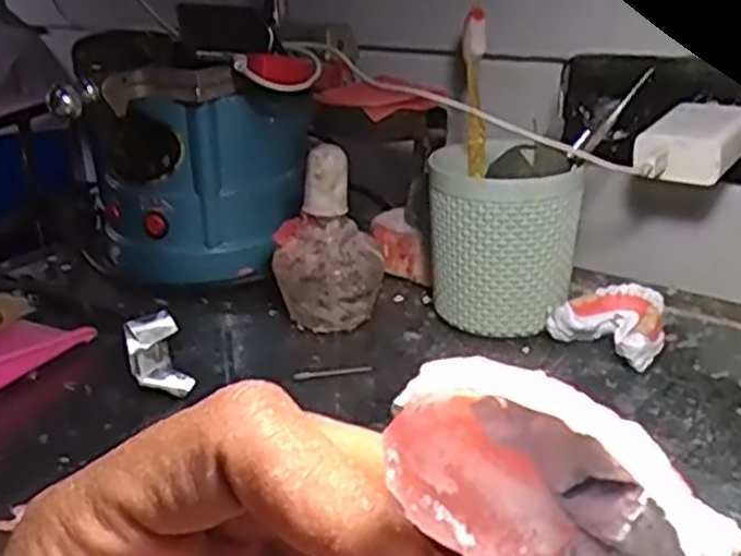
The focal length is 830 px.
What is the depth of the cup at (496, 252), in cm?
54.5
